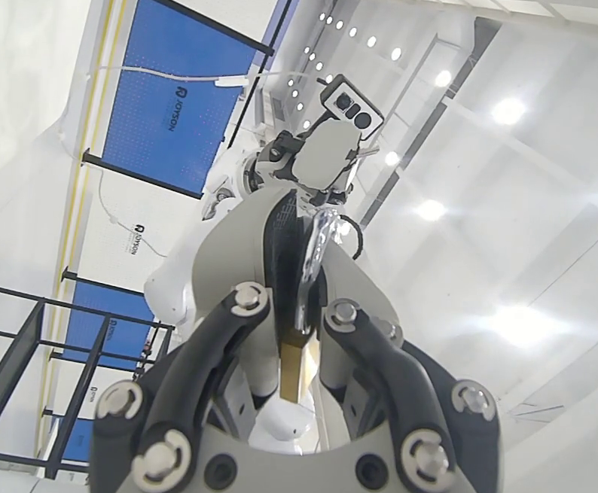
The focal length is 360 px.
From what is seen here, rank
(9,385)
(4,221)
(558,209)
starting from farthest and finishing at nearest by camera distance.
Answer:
(558,209)
(4,221)
(9,385)

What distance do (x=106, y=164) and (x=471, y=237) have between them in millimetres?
4519

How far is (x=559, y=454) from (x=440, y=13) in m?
6.60

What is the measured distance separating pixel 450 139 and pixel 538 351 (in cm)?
312.2

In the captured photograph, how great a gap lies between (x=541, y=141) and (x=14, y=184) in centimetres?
529.4

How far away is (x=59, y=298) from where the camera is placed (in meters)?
3.95

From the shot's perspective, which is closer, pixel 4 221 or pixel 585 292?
pixel 4 221

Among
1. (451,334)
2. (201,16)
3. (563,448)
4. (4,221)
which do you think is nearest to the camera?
(4,221)

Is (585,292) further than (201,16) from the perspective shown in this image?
Yes

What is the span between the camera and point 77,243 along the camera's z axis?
3.80 metres

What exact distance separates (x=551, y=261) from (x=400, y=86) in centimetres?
418.4

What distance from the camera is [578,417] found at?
309.8cm

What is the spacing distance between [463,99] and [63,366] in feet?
23.55

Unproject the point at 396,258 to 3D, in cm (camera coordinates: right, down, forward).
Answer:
(163.4, 19.9, 603.0)

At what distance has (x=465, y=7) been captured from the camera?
5.55 meters

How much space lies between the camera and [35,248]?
2.79m

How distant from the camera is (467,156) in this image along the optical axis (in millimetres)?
5064

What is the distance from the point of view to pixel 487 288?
464.5 centimetres

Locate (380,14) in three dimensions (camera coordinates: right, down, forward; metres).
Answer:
(1.692, -4.798, 7.035)

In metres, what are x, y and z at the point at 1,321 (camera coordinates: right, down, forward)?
(-2.095, 0.535, 2.510)

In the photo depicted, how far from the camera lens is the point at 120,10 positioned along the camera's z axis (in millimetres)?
2550

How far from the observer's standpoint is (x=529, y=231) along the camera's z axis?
430.2 cm

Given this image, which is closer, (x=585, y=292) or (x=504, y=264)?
(x=585, y=292)
